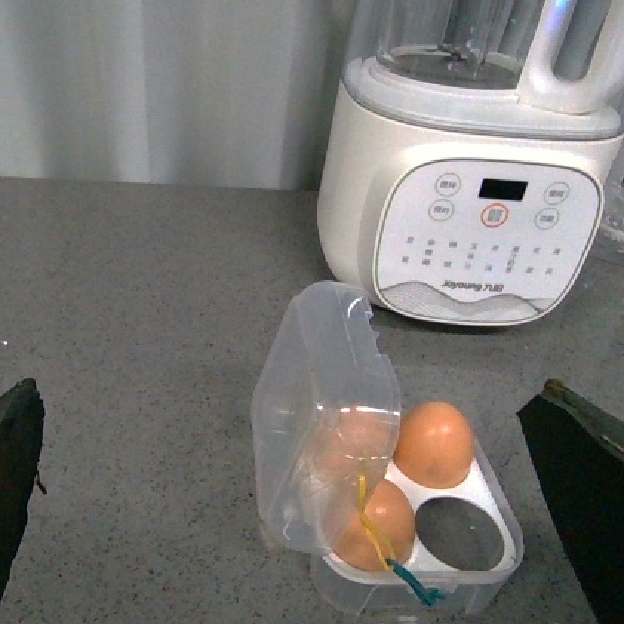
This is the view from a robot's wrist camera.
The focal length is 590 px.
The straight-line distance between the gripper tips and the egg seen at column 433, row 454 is 0.233 m.
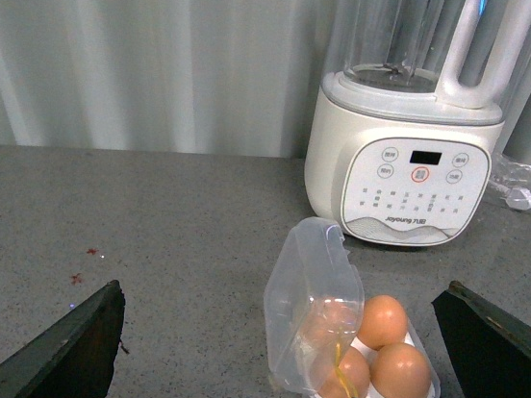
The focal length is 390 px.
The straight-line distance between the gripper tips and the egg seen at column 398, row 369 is 0.208 m.
